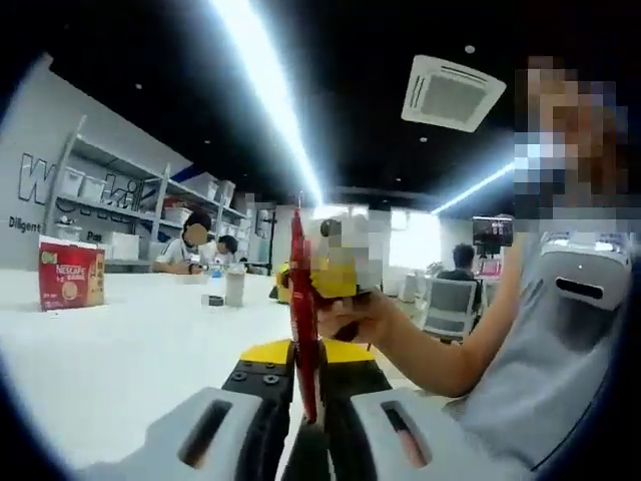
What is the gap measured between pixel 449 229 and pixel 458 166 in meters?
2.25

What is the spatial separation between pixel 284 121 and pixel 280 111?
7.65 inches

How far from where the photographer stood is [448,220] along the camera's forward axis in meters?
4.65

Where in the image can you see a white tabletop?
(120,351)

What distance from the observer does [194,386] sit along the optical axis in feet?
0.75

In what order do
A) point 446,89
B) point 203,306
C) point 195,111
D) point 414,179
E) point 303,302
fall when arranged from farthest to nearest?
point 414,179
point 195,111
point 446,89
point 203,306
point 303,302

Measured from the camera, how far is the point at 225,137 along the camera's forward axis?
2.72 m

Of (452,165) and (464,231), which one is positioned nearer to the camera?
(452,165)

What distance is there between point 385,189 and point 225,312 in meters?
4.51

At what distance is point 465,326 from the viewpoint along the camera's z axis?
1.50m

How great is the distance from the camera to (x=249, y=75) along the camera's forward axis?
5.128ft

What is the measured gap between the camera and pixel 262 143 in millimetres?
2966

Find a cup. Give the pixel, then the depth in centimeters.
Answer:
(234, 286), 75.8 centimeters

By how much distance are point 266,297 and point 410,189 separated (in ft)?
14.07

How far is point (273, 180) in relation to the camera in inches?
174.03

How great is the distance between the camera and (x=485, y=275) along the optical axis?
2.06m

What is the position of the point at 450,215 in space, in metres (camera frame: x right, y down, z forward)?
(3.549, -0.718, 4.650)

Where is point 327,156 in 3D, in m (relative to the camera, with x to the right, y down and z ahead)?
(0.219, -1.437, 3.304)

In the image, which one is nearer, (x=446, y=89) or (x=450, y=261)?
(x=446, y=89)
